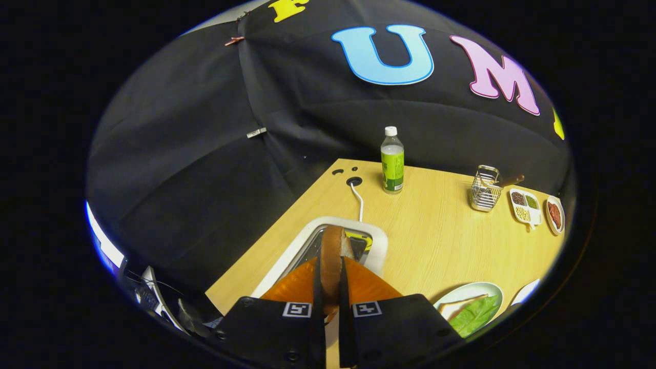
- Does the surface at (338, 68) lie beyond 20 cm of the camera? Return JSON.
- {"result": true}
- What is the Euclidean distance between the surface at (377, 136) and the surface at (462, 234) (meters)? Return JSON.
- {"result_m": 0.468}
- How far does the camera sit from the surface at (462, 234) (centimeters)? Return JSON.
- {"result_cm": 29.1}
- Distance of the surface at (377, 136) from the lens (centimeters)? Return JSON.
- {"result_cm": 57.2}
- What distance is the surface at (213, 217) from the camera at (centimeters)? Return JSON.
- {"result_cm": 61.3}
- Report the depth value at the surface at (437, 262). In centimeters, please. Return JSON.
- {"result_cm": 26.0}
